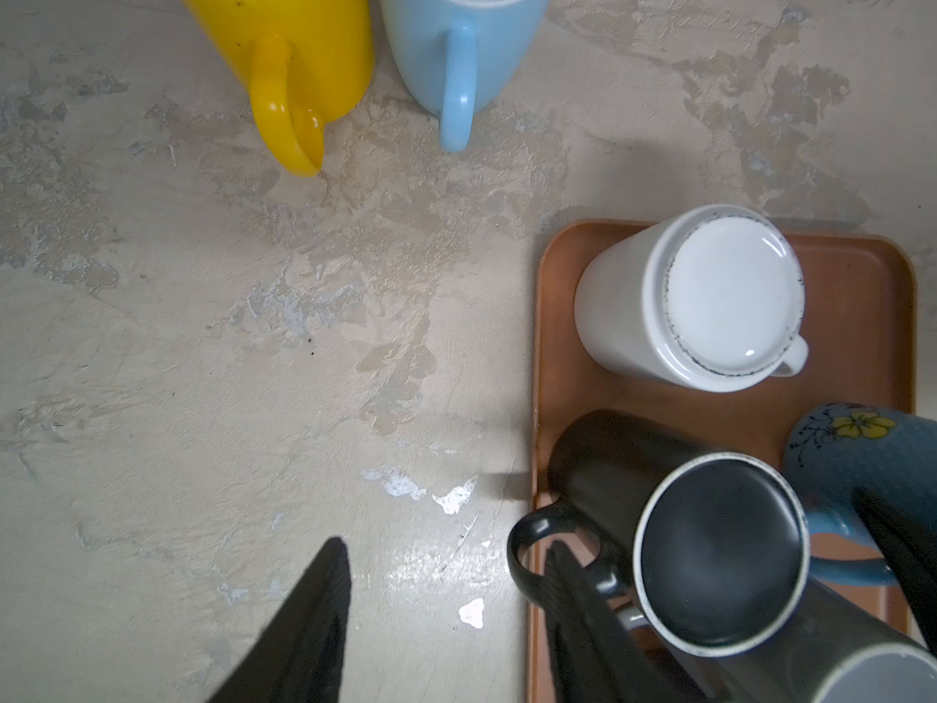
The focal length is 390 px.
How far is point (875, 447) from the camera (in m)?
0.220
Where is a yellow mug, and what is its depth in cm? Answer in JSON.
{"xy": [296, 47], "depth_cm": 16.9}
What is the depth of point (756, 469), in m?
0.165
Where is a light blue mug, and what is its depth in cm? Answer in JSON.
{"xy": [460, 45], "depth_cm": 15.7}
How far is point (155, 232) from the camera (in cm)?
23.2
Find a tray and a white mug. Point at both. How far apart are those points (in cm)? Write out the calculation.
Tray: pixel (858, 328), depth ≈ 27.8 cm
White mug: pixel (690, 299), depth ≈ 17.7 cm
Gap in the image plane ≈ 17.9 cm
Depth gap = 27.8 − 17.7 = 10.1 cm
Straight-line distance = √(gap in the image plane² + depth gap²) = √(17.9² + 10.1²) = 20.6 cm
